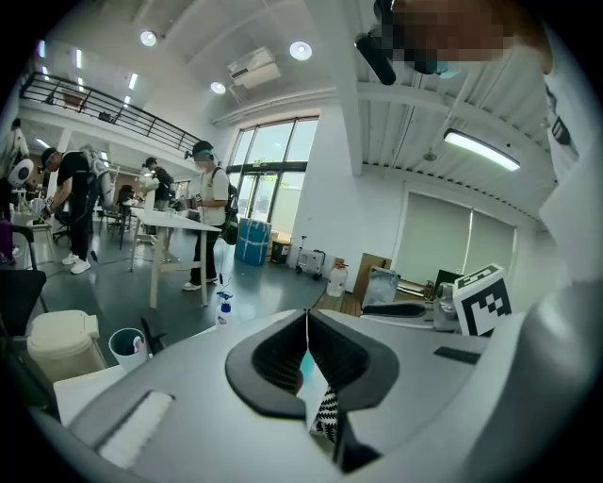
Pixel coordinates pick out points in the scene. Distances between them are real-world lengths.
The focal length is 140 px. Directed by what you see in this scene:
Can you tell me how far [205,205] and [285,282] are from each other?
161.2 centimetres

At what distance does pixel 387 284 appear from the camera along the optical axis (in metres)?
2.090

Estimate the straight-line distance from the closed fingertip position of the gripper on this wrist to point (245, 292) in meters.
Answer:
1.776

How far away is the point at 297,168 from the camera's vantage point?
3.582m

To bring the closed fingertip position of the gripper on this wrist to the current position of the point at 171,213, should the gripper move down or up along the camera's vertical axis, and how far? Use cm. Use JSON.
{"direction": "up", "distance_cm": 28.6}

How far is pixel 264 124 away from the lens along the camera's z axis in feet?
13.641

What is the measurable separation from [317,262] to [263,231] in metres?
1.186

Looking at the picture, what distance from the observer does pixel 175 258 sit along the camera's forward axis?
92.2cm

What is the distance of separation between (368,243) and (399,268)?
2.707 ft

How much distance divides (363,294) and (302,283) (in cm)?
122.7

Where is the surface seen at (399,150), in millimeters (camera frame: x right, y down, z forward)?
(1623, -1492, 1874)

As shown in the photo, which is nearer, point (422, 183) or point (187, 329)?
point (187, 329)

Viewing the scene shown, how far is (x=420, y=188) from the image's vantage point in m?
2.352

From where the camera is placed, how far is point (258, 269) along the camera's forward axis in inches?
99.82

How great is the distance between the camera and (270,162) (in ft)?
12.770

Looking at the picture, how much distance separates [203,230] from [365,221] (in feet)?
8.955

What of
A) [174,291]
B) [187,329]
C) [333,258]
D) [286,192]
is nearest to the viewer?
[187,329]

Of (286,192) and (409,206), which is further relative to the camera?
(286,192)

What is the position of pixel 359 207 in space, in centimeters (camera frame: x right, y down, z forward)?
(117.6, -67.7, 279.8)

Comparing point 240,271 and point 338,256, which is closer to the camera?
point 240,271

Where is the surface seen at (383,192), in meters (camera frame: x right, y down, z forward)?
(1.667, -0.962, 2.618)

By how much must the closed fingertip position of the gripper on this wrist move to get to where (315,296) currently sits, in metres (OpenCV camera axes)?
(0.176, 0.798, 1.919)

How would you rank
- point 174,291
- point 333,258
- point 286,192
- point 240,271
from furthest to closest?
point 286,192
point 333,258
point 240,271
point 174,291

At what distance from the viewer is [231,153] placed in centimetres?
452.1

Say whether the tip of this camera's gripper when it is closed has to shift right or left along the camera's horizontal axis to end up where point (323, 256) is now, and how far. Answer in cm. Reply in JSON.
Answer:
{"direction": "right", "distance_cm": 37.9}

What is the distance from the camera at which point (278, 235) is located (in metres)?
3.642

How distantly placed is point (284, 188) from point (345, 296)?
10.171 ft
